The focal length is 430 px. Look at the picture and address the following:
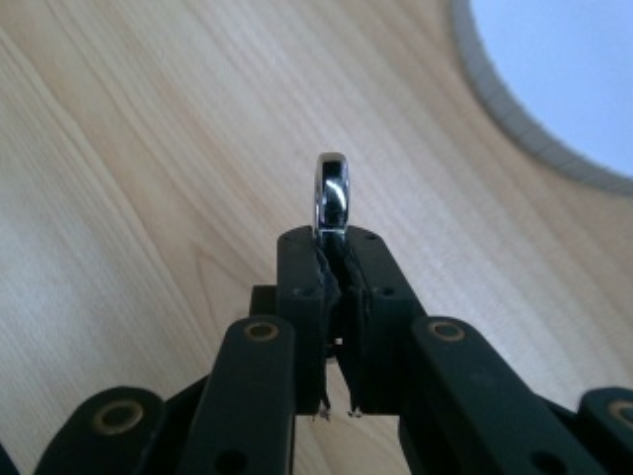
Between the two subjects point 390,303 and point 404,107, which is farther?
point 404,107

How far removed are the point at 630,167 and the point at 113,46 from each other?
0.21m

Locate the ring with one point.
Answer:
(331, 194)

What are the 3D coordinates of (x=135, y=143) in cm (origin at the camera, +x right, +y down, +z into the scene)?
(-7.3, -3.8, 17.0)

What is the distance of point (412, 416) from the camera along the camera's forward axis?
0.247ft

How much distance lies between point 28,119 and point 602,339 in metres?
0.25

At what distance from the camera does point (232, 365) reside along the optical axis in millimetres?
64

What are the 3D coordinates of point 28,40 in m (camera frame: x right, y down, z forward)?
(-0.120, -0.082, 0.171)

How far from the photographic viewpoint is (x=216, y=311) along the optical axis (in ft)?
0.54

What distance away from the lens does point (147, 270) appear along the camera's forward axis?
164 mm

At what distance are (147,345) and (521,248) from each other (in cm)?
15.3

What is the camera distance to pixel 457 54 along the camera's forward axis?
187 millimetres

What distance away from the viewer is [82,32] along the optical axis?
0.568 feet

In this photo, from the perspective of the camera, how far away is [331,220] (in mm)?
107

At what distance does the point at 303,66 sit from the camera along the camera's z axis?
18.0cm

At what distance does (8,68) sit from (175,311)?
12.2cm
